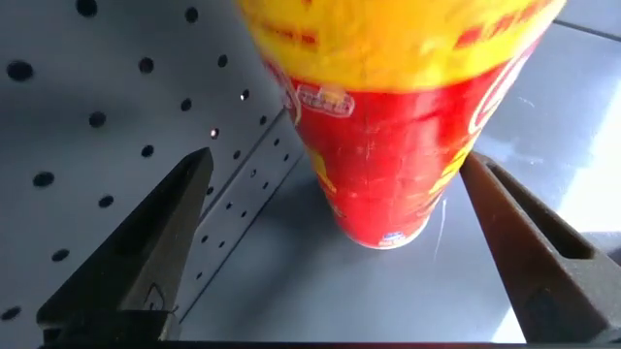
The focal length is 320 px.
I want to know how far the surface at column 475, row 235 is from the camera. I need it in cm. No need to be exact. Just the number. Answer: 20
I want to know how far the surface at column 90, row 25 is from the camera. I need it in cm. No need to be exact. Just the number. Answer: 9
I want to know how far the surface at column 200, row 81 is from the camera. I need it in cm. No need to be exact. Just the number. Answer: 13
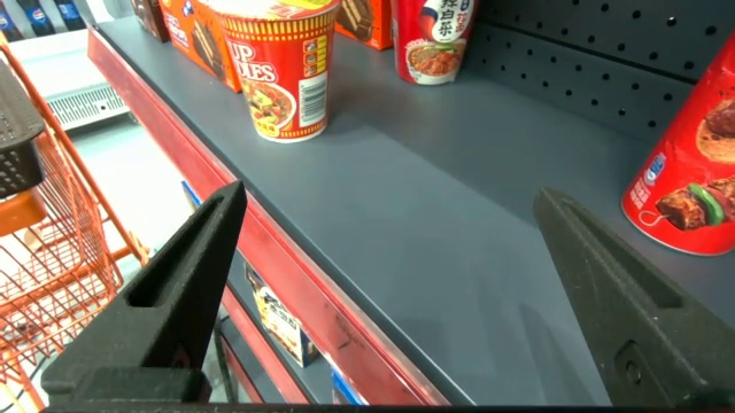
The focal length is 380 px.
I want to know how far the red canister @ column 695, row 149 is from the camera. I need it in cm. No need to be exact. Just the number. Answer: 21
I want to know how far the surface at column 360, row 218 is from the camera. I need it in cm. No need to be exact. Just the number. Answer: 25
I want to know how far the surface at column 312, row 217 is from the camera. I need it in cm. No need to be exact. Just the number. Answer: 25
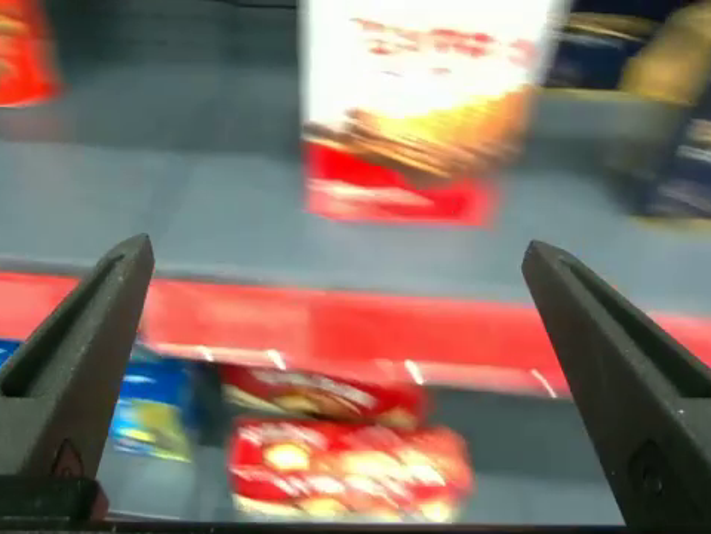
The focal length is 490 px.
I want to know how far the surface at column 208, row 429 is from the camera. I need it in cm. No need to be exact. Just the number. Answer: 59
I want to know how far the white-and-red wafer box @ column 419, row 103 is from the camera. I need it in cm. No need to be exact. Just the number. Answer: 24
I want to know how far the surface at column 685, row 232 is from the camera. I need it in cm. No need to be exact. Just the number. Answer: 30
